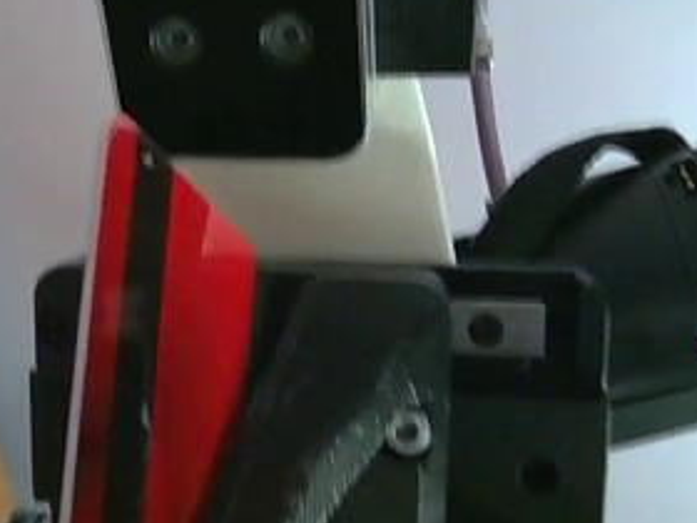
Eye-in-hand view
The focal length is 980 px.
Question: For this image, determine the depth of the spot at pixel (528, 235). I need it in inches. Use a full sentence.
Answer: The camera sees the spot at pixel (528, 235) at a depth of 9.4 inches.

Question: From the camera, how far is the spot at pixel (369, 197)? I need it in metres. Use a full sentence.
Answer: Along the camera's viewing axis, the spot at pixel (369, 197) is 0.174 metres out.

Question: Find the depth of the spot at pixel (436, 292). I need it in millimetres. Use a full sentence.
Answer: The spot at pixel (436, 292) has a depth from the camera of 153 millimetres.

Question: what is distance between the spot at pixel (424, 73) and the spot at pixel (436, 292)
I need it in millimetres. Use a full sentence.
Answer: The actual distance between the spot at pixel (424, 73) and the spot at pixel (436, 292) is close to 35 millimetres.

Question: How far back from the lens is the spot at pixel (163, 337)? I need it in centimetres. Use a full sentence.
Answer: Relative to the camera, the spot at pixel (163, 337) sits at a depth of 9.2 centimetres.

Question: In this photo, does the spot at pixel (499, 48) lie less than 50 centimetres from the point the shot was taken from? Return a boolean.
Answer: false

